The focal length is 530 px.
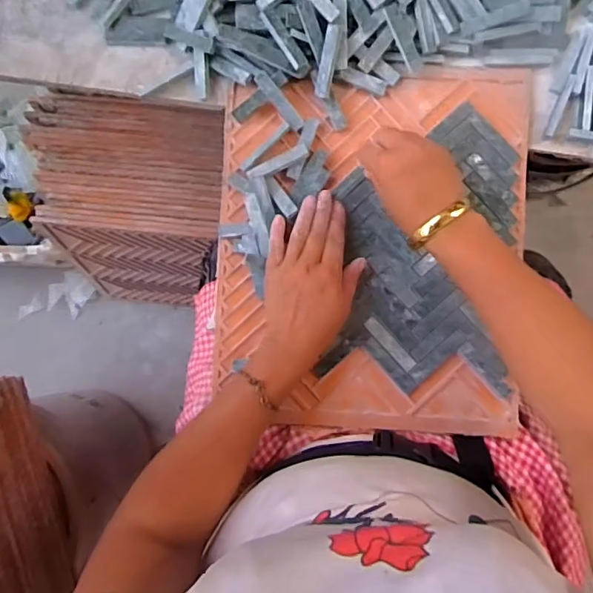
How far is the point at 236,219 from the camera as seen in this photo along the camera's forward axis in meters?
0.526

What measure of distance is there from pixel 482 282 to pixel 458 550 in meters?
0.202

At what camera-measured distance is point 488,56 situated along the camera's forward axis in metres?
0.508

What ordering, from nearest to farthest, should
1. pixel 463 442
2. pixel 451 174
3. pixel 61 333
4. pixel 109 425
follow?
pixel 451 174 → pixel 463 442 → pixel 109 425 → pixel 61 333

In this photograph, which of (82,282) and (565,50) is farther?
(82,282)

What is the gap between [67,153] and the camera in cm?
68.8

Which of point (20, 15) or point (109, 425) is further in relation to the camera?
point (109, 425)

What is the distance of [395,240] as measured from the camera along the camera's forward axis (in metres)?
0.509

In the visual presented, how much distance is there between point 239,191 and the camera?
52.2 cm

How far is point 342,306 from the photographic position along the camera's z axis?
49.0cm

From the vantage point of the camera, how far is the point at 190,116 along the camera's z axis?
2.283ft

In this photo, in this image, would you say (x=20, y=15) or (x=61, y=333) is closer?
(x=20, y=15)

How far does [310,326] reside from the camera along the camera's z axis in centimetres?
46.6

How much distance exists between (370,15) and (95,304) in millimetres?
692

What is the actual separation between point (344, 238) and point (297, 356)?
0.120 m

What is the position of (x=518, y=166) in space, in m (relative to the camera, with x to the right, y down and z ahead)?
(0.212, -0.124, 0.504)

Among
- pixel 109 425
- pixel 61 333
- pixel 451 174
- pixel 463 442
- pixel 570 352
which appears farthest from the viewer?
pixel 61 333

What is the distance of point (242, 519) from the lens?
41.1 centimetres

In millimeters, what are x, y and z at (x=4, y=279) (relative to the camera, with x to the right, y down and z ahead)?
(-501, -29, 902)

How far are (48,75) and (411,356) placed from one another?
45.3 cm

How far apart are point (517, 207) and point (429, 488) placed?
0.906 feet

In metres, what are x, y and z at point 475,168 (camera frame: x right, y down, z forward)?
(0.171, -0.122, 0.504)

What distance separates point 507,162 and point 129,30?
1.300ft
